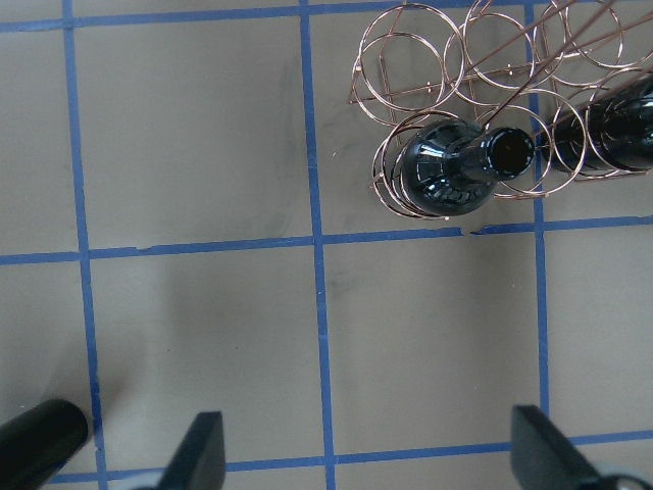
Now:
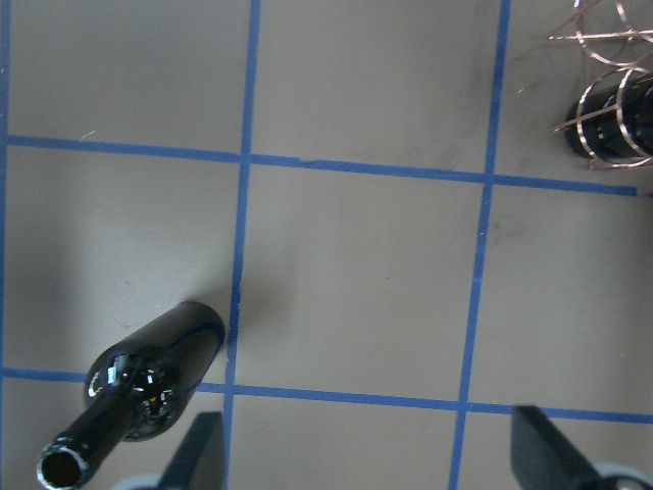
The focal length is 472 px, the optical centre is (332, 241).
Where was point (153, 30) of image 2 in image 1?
out of view
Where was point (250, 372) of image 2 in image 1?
[119, 457]
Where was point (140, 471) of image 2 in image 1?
out of view
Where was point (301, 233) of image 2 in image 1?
[148, 317]
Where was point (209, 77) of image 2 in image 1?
[38, 184]
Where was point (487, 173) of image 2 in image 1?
[315, 234]
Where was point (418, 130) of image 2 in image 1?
[244, 204]
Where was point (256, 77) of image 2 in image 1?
[82, 177]
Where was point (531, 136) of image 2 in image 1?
[351, 195]
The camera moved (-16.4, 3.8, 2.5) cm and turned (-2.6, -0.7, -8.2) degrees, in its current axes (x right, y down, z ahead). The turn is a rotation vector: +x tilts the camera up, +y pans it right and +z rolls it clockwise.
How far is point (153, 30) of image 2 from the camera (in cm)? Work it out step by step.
Same point in image 1: out of view, so can't triangulate
Estimated depth ≈ 45.5 cm
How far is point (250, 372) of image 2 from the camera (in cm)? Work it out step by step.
Same point in image 1: (119, 457)
Lens distortion: small
Without the rotation = (119, 457) rotated by (2.6, 0.7, 8.2) degrees = (103, 399)
Parallax in x = 103 - 250 = -147 px
Pixels from centre = 103 - 332 = -229 px
Depth = (focal length * move right - pixels from centre * move ahead) / parallax = (472 * (-16.4) - (-229) * 2.5) / (-147) = (-7740.8 - (-572.5)) / (-147) = -7168.3 / (-147) = 48.8 cm
